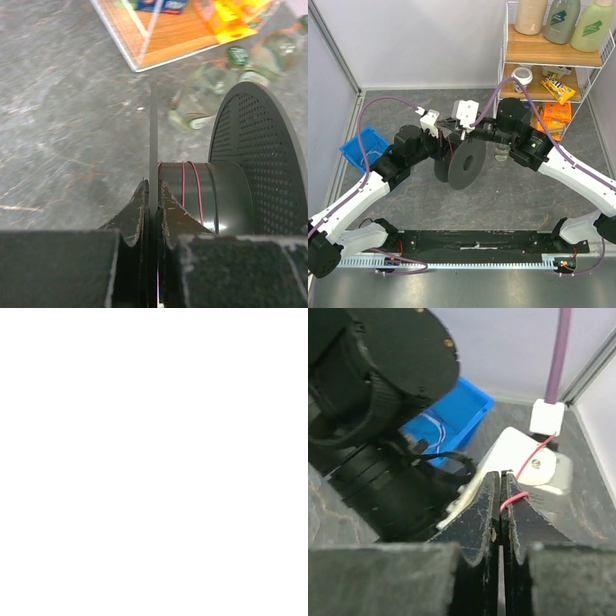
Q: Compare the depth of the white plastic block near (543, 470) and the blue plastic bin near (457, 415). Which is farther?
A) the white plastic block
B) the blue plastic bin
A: B)
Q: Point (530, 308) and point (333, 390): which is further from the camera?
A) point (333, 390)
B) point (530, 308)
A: B)
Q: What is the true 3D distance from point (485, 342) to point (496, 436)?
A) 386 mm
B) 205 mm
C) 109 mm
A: B)
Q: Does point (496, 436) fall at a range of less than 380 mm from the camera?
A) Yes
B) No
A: B)
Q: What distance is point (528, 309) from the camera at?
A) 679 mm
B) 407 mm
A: A)
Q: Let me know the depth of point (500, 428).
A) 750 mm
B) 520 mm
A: A)
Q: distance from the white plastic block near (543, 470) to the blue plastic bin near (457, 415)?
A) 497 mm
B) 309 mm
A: A)
